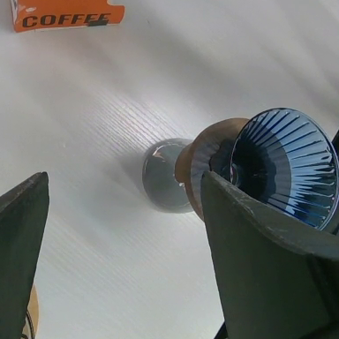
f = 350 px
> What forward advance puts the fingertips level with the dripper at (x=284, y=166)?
Around 8.0 centimeters to go.
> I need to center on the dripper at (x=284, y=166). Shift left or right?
Going by the photo, right.
